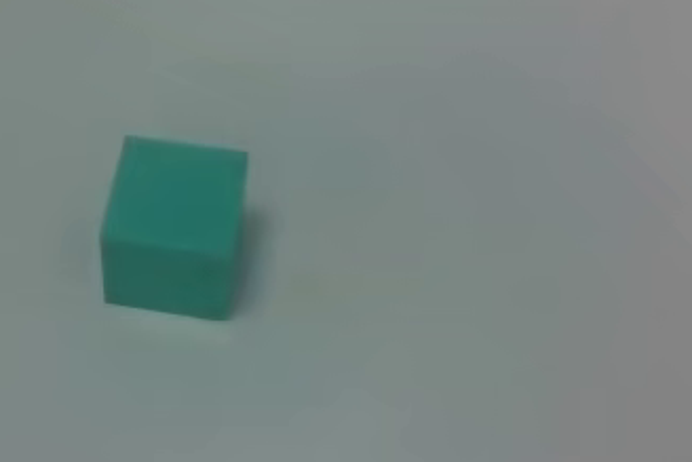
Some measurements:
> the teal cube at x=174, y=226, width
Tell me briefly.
Probably around 4.3 centimeters.
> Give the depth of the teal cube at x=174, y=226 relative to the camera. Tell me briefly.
Estimated at 39.1 centimeters.
